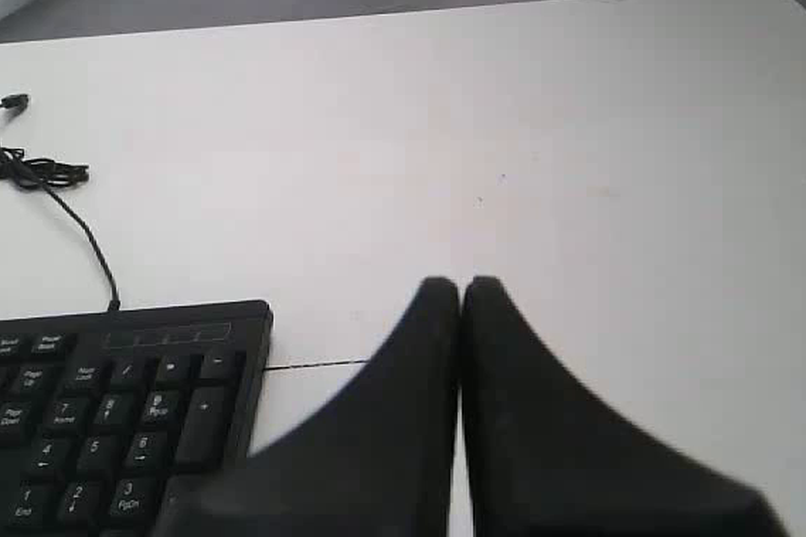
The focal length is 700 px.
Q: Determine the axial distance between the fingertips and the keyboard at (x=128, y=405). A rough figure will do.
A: about 14 cm
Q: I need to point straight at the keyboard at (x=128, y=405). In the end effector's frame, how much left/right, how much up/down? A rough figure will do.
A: 13 cm left; 12 cm down
